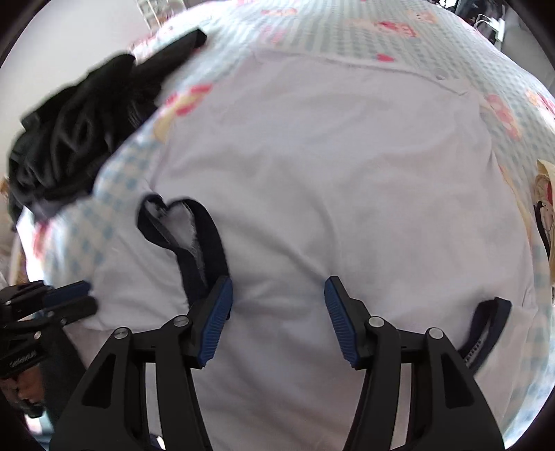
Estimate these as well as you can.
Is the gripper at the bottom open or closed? It's open
So which is further, pixel x=102, y=155 or pixel x=454, y=163? Pixel x=102, y=155 is deeper.
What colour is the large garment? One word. White
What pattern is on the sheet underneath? Checks with pinkish floral-like patches
